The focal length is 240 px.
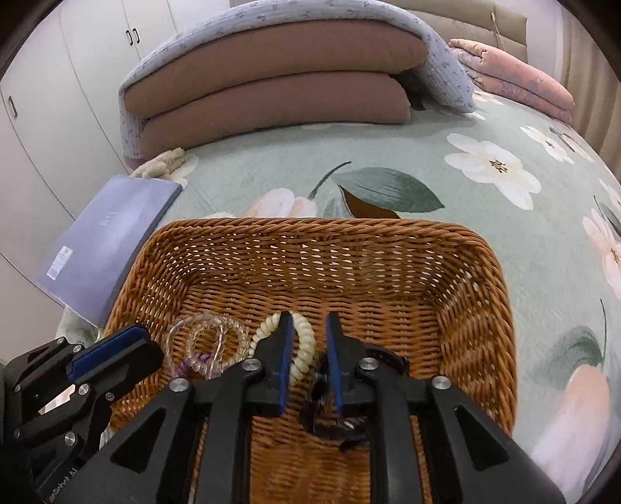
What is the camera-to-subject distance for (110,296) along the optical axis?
0.221m

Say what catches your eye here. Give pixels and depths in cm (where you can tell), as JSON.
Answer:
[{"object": "cream coil bracelet", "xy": [303, 349]}, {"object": "black watch", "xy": [334, 419]}, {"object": "lilac book", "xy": [109, 248], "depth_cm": 24.8}, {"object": "brown wicker basket", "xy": [474, 271], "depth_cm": 13.2}]

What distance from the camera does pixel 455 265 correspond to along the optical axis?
5.74 inches

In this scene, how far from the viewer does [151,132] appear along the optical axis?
395mm

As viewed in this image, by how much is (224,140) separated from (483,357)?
0.519 m

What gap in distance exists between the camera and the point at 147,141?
0.407 meters

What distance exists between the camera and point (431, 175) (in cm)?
27.5

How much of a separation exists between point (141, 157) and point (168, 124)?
157 millimetres

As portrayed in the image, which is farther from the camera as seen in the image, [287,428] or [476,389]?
[287,428]

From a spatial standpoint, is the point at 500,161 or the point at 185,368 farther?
the point at 500,161

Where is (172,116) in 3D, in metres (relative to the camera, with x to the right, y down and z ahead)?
(-0.287, -0.298, 0.373)

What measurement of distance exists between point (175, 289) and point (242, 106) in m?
0.349

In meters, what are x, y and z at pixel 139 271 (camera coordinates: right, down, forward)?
(-0.146, 0.011, 0.168)

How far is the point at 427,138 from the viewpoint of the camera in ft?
1.101

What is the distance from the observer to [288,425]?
132mm

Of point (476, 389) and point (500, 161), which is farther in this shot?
point (500, 161)

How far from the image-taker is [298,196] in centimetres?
28.0

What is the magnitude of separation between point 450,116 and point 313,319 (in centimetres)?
52.2
